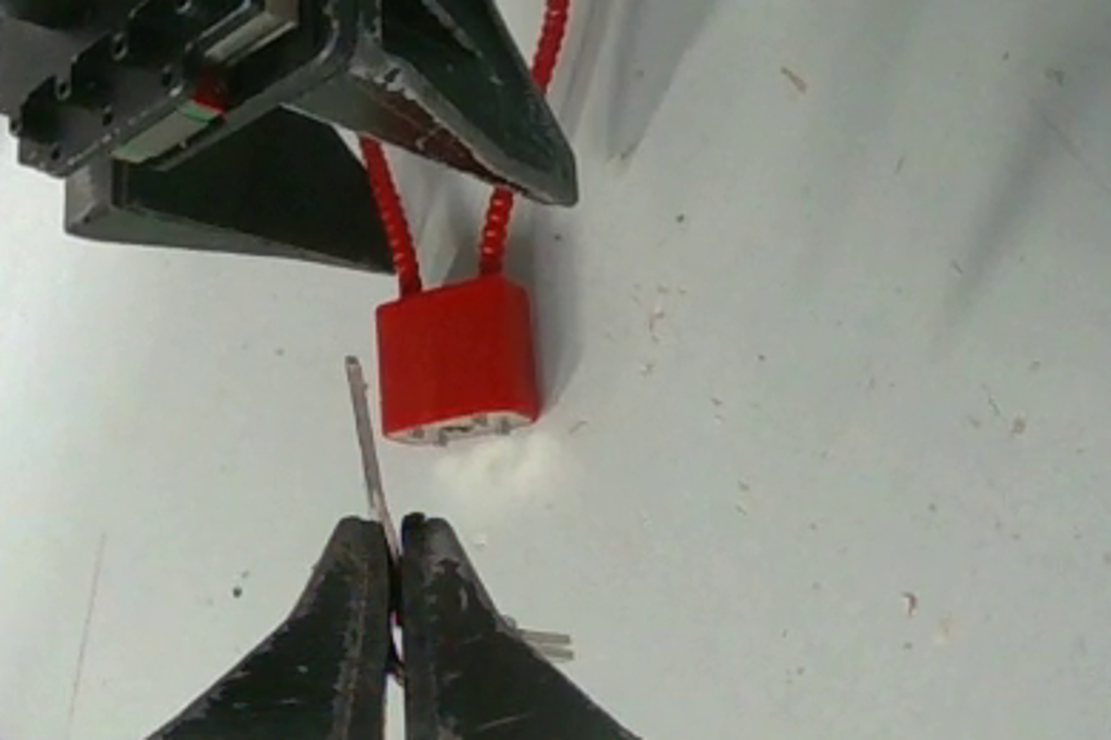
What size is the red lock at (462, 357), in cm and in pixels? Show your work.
Physical span ~ 3.4 cm
Endpoints: (379, 367), (534, 350)
Apparent span = sqrt((534 - 379)**2 + (367 - 350)**2) = 156 px
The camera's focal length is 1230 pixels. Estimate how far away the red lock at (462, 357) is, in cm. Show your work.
Distance from the camera = focal length * physical span / apparent span = 1230 * 3.4 / 156 = 26.8 cm
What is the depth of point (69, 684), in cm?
34.4
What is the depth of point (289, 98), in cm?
20.5
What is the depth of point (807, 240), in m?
0.240
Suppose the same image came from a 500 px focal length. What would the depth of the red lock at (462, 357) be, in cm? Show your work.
Distance from the camera = focal length * physical span / apparent span = 500 * 3.4 / 156 = 10.9 cm
